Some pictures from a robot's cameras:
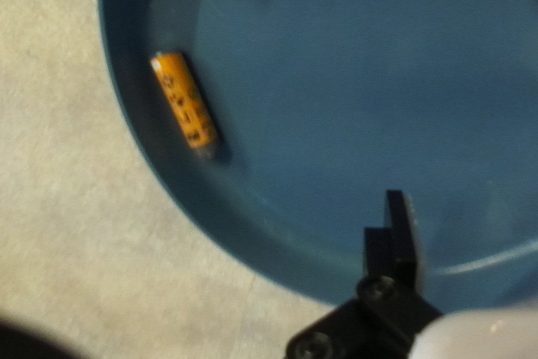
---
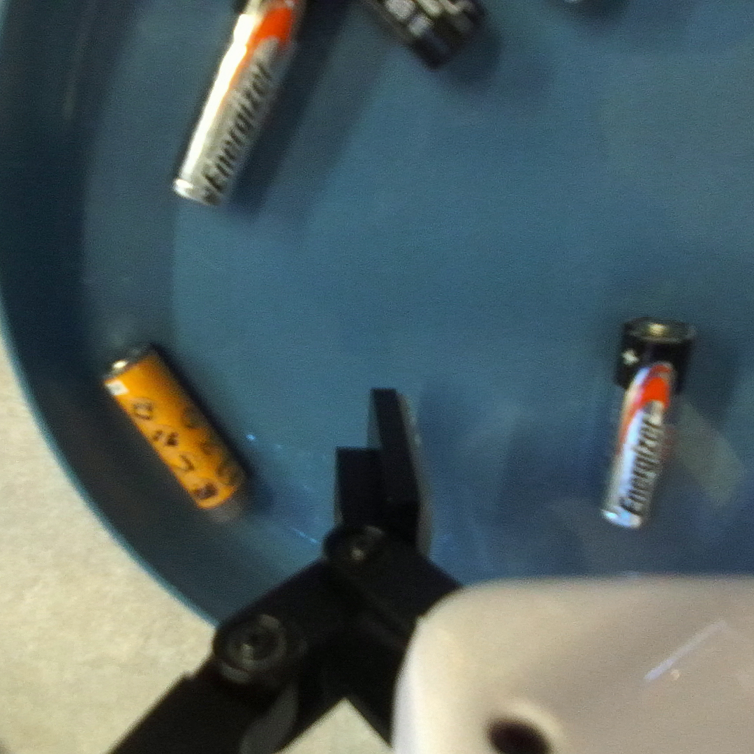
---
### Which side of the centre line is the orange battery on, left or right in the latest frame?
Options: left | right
left

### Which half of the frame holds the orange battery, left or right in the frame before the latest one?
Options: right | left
left

